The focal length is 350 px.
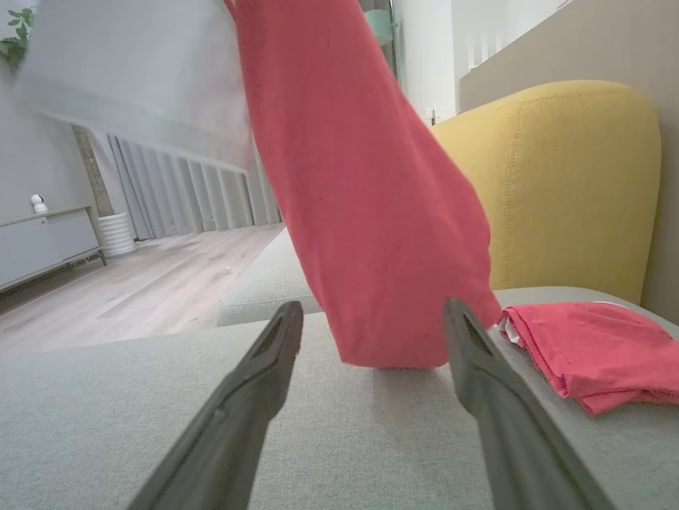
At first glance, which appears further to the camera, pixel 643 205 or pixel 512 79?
pixel 512 79

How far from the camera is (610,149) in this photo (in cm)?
55.7

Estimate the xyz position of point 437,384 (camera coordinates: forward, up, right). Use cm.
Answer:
(30.8, -12.0, 9.0)

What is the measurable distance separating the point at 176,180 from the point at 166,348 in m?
3.94

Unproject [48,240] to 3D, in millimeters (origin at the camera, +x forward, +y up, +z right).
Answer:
(2481, 96, -1976)

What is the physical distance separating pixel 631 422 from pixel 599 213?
463 millimetres

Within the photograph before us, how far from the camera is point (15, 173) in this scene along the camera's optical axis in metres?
2.74

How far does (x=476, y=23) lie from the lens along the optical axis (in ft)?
5.56

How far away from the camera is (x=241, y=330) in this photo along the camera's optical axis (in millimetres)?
507

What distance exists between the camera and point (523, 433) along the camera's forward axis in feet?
0.20

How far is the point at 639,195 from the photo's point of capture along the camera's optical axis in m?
0.57

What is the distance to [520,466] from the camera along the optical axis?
55 millimetres

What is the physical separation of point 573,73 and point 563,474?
107.1cm

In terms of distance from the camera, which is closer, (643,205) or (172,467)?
(172,467)

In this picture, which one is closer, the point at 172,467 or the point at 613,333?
the point at 172,467

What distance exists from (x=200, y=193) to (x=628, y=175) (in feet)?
13.21

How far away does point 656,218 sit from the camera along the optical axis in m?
0.60
